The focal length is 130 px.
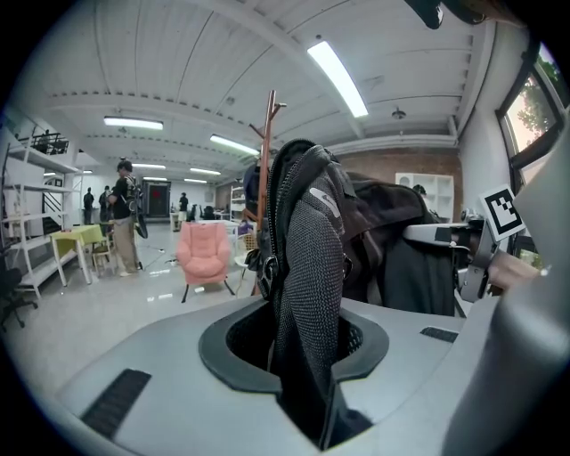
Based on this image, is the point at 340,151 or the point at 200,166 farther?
the point at 200,166

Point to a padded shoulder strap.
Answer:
(307, 268)

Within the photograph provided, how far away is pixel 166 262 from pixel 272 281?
127.71 inches

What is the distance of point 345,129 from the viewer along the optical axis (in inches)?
91.96

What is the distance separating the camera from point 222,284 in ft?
5.785

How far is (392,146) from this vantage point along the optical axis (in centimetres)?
197.5

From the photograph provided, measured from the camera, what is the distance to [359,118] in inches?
75.25

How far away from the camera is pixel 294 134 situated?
2.811m

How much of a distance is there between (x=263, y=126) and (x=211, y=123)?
3.530 feet

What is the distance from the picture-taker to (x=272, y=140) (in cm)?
301.8

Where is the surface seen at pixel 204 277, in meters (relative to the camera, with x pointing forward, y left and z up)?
(1.344, 0.958, -0.573)

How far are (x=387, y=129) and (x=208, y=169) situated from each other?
5648 millimetres

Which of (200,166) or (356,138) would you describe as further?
(200,166)

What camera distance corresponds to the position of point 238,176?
15.250 feet

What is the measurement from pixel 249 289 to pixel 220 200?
179.93 inches

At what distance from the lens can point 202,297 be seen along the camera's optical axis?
1.403 metres

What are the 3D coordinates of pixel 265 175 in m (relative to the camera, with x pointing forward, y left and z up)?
(0.586, 0.102, 0.236)
